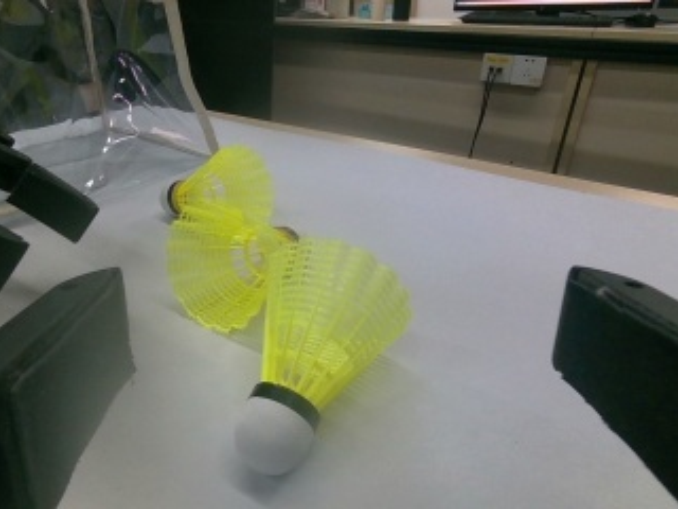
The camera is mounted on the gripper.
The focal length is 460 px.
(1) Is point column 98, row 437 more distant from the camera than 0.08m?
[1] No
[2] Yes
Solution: [2] Yes
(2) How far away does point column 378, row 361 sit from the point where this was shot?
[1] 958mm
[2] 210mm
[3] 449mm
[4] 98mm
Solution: [2] 210mm
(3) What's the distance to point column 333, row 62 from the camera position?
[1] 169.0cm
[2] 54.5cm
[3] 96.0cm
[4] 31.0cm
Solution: [1] 169.0cm
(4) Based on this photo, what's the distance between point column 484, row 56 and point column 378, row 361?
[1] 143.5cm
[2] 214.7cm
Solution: [1] 143.5cm
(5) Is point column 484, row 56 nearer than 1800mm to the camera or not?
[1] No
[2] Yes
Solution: [2] Yes
